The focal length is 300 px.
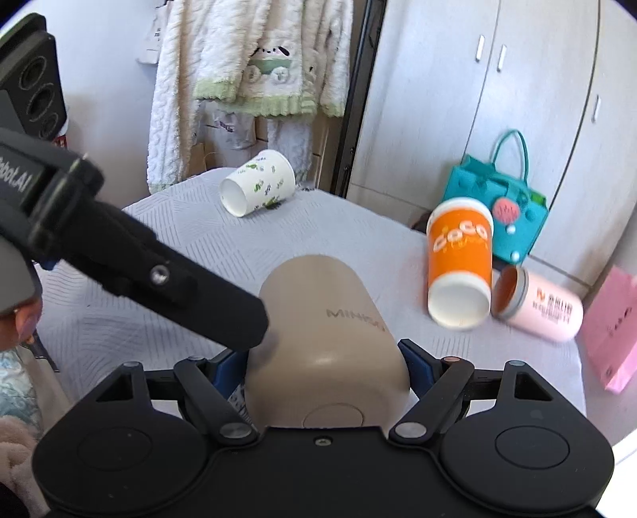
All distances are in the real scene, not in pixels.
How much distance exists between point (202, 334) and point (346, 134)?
3.343 ft

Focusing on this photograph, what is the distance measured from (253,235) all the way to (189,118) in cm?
75.4

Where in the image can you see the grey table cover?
(199, 247)

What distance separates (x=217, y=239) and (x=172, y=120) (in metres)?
0.707

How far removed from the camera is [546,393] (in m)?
0.062

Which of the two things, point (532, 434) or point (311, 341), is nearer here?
point (532, 434)

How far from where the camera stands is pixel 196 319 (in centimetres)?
7.9

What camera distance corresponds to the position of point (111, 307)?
20.8 centimetres

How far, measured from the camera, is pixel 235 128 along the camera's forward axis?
3.833 feet

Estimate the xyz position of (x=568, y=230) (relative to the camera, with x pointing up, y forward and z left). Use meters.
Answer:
(0.167, 0.765, -0.864)

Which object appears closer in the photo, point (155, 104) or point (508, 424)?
point (508, 424)

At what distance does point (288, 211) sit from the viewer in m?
0.383

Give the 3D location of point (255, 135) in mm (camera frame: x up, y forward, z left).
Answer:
(662, 1236, 309)

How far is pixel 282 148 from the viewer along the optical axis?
3.383ft

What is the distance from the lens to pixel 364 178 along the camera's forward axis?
101.0cm

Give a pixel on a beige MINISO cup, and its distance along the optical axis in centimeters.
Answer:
(323, 319), 11.6 centimeters

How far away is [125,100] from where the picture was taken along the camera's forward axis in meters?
0.951

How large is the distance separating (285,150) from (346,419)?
1.086 m

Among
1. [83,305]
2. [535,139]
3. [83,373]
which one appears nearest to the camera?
[83,373]
